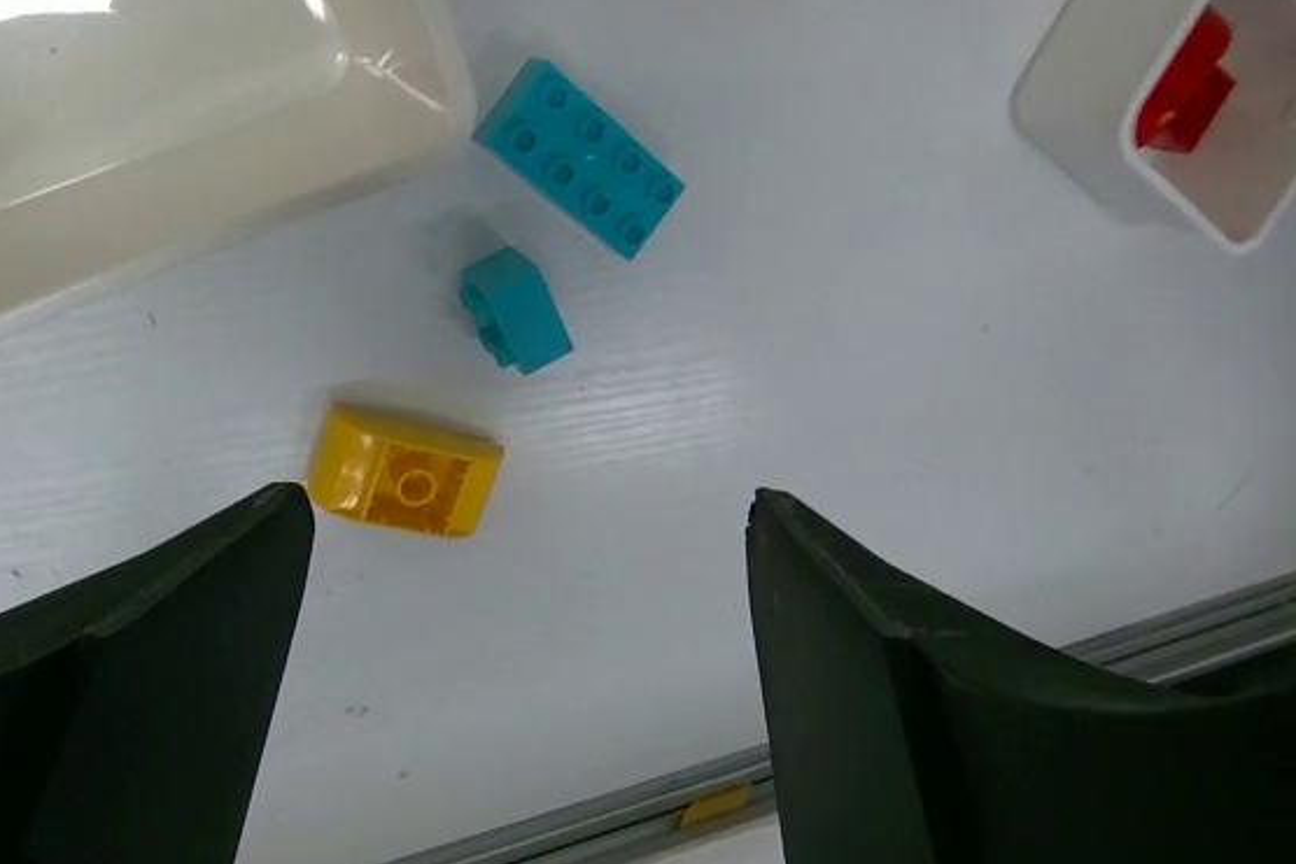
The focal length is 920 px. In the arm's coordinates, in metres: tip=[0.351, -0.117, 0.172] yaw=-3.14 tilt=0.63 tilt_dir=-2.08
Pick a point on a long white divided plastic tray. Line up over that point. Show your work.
Long white divided plastic tray: pixel (96, 54)
Where the gripper would land: (362, 291)
Error right in the image ≈ -0.069 m
Error up in the image ≈ 0.072 m
Image right, in the arm's axes = (cos(yaw), sin(yaw)) = (cos(-3.14), sin(-3.14)) = (-1.000, -0.002)
Image up, in the arm's axes = (-sin(yaw), cos(yaw)) = (0.002, -1.000)
Move = error right · image right + error up · image up = -0.069 · (-1.000, -0.002) + 0.072 · (0.002, -1.000) = (0.069, -0.072) m
Goal = tip + move = (0.351, -0.117) + (0.069, -0.072) = (0.420, -0.189) m
Length of the move = √(0.069² + (-0.072)²) = 0.100 m
Lined up before the move (within 0.02 m)? 0.100 ≥ 0.02, so no
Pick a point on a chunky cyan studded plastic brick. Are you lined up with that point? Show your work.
Chunky cyan studded plastic brick: pixel (546, 131)
Where the gripper would land: (362, 291)
Error right in the image ≈ 0.056 m
Error up in the image ≈ 0.051 m
Image right, in the arm's axes = (cos(yaw), sin(yaw)) = (cos(-3.14), sin(-3.14)) = (-1.000, -0.002)
Image up, in the arm's axes = (-sin(yaw), cos(yaw)) = (0.002, -1.000)
Move = error right · image right + error up · image up = 0.056 · (-1.000, -0.002) + 0.051 · (0.002, -1.000) = (-0.056, -0.051) m
Goal = tip + move = (0.351, -0.117) + (-0.056, -0.051) = (0.295, -0.168) m
Length of the move = √((-0.056)² + (-0.051)²) = 0.076 m
Lined up (within 0.02 m)? 0.076 ≥ 0.02, so no
